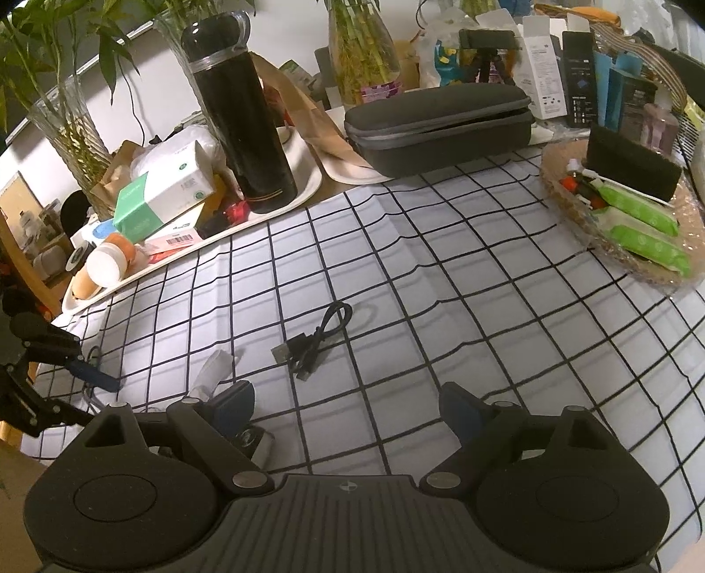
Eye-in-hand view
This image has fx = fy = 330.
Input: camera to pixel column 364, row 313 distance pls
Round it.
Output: about 10 in
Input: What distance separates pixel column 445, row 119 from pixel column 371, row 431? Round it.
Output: about 11 in
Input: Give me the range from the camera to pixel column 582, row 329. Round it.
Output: about 8 in
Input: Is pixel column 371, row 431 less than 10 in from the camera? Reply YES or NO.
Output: YES
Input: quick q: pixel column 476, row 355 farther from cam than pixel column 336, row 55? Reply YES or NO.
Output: NO
